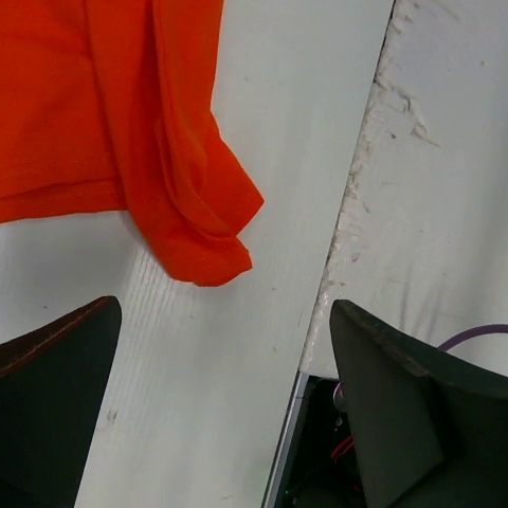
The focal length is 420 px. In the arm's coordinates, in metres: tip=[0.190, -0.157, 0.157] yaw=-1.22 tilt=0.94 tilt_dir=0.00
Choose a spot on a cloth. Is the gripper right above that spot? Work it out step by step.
Cloth: pixel (52, 106)
Where the gripper would land: (146, 281)
Gap right in the image ≈ -0.057 m
Gap up in the image ≈ 0.103 m
Image right, in the arm's axes = (cos(yaw), sin(yaw)) = (cos(-1.22), sin(-1.22)) = (0.344, -0.939)
Image up, in the arm's axes = (-sin(yaw), cos(yaw)) = (0.939, 0.344)
Move = gap right × image right + gap up × image up = -0.057 × (0.344, -0.939) + 0.103 × (0.939, 0.344) = (0.077, 0.089) m
Target = tip + move = (0.190, -0.157) + (0.077, 0.089) = (0.267, -0.068) m
Distance to move = √(0.077² + 0.089²) = 0.118 m
Lined up (within 0.02 m)? 0.118 ≥ 0.02, so no
